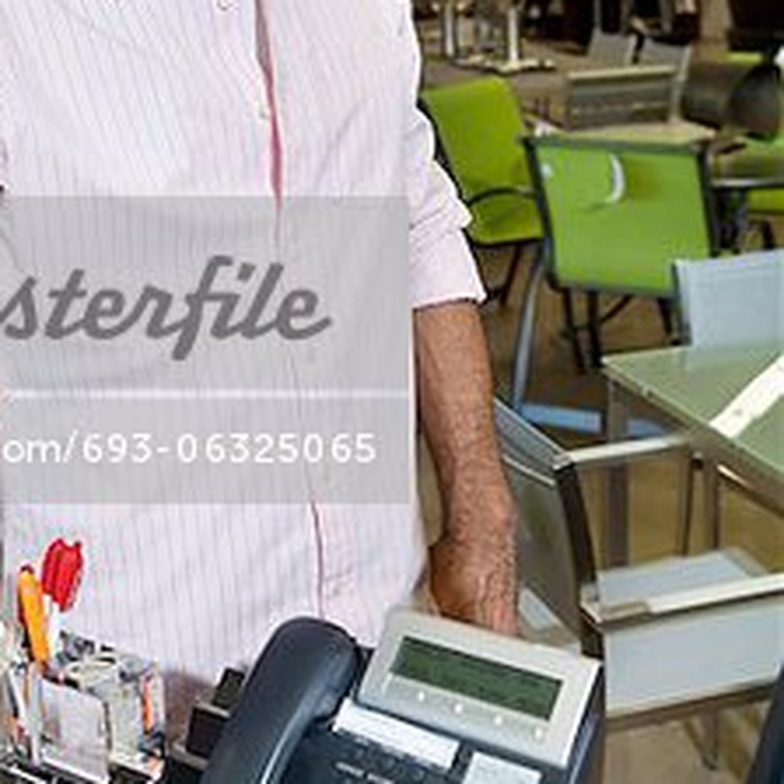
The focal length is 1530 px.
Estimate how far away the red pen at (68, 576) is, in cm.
113.4
